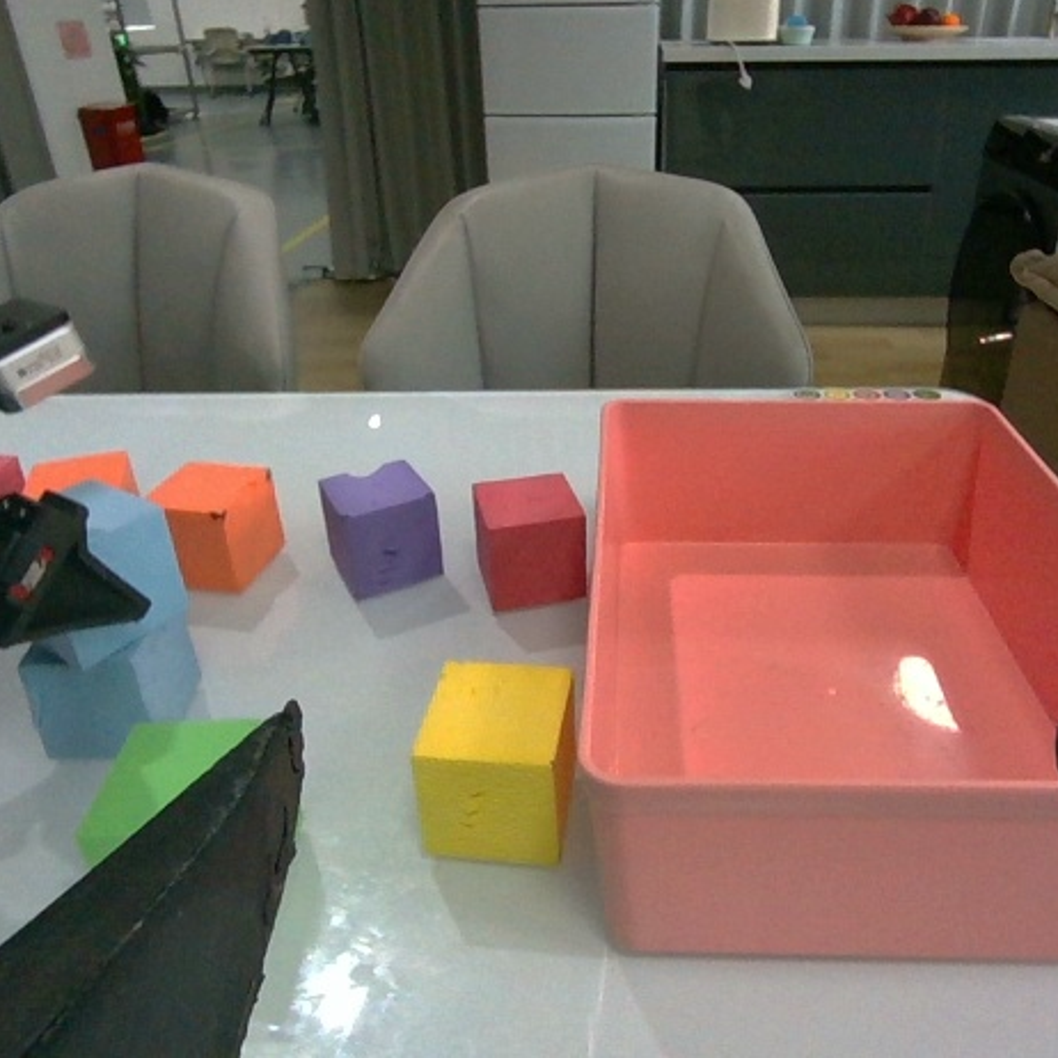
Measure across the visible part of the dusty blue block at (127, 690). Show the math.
Actual size ≈ 8.3 cm
Endpoints: (30, 708), (197, 678)
Size in the image = √((197 − 30)² + (708 − 678)²) = 170 px
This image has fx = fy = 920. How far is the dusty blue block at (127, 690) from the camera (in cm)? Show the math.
Distance from the camera = focal length × actual size / size in the image = 920 × 8.3 / 170 = 44.9 cm
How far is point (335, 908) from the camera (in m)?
0.39
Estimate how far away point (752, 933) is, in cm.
34.8
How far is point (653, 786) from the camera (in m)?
0.30
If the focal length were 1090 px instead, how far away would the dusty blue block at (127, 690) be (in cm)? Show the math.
Distance from the camera = focal length × actual size / size in the image = 1090 × 8.3 / 170 = 53.2 cm
